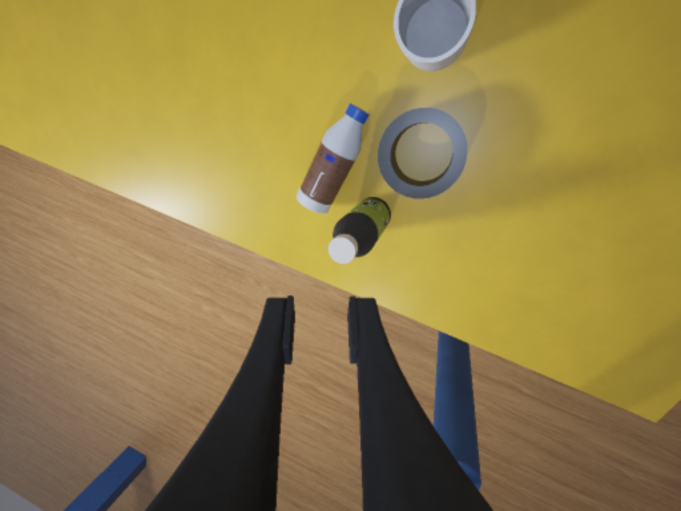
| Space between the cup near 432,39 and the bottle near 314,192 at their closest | 3.0 in |
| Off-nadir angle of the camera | 27 deg |
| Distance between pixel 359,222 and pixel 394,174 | 3.7 in |
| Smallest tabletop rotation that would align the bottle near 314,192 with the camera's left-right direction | 62 deg |
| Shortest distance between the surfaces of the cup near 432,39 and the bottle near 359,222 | 6.7 in |
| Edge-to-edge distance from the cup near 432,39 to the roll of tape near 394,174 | 1.7 in |
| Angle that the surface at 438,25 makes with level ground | 0 deg |
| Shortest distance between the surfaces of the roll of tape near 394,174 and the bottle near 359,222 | 1.3 in |
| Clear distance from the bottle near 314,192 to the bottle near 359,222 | 1.3 in |
